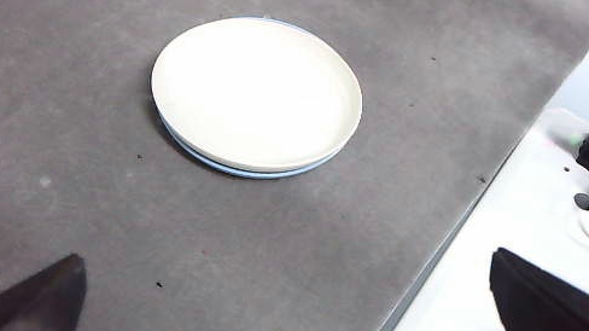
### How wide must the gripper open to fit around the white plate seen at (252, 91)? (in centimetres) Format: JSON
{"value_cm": 20.2}

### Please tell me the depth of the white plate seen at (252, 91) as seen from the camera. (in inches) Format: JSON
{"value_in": 21.7}

